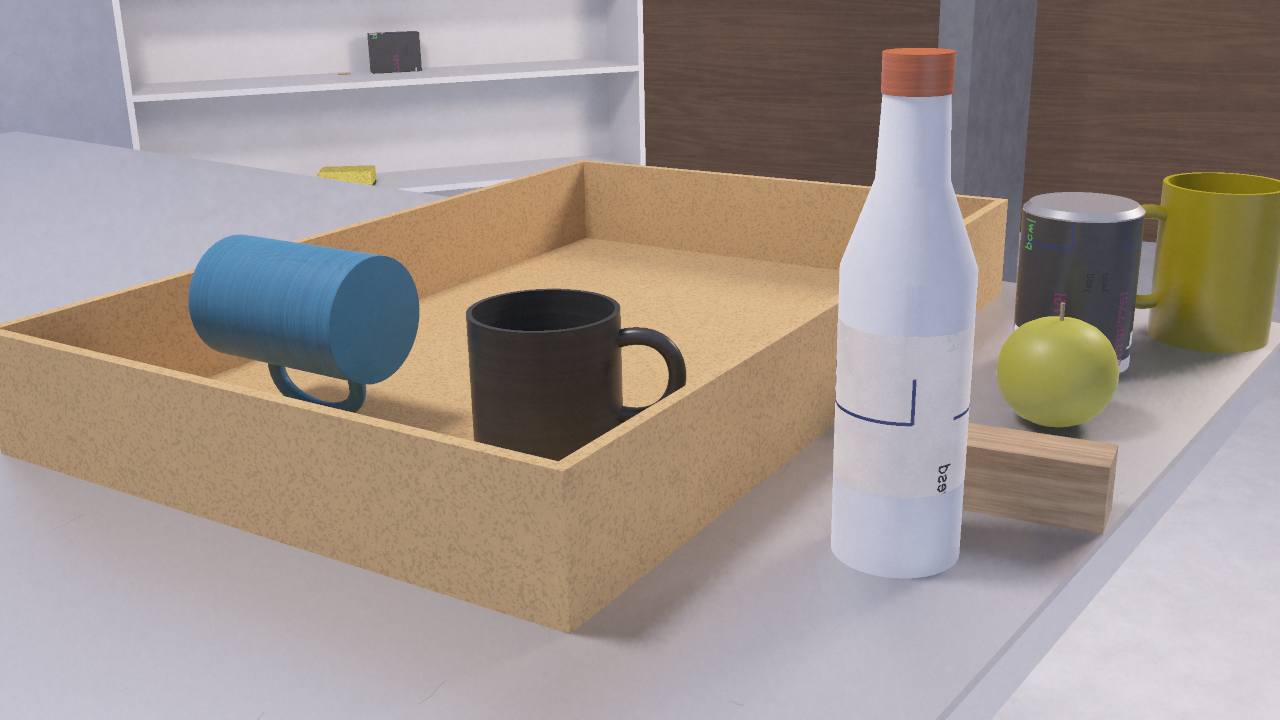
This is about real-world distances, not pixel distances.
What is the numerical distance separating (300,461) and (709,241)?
60.3 centimetres

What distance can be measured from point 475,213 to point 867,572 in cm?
58.0

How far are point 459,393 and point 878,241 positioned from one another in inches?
13.94

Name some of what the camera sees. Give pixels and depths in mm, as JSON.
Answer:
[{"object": "block", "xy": [1039, 477], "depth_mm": 631}, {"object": "can", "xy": [1081, 263], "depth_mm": 799}]

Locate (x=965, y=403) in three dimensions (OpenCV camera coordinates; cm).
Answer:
(14.4, 1.9, 57.4)

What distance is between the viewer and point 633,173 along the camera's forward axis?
117.0 cm

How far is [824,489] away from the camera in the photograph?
680 mm

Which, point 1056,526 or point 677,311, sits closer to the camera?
point 1056,526

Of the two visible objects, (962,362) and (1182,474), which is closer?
(962,362)

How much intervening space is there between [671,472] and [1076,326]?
0.279 metres

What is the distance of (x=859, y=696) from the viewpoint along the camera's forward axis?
19.66 inches

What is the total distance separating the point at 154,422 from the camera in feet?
2.168

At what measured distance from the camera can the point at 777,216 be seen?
1.105 m

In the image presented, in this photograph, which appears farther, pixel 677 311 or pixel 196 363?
pixel 677 311

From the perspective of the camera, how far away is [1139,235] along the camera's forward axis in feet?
2.642

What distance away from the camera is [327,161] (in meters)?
2.333

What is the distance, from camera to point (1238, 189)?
0.910 m

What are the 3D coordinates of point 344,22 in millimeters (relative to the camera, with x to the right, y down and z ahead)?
(-519, -593, 2273)
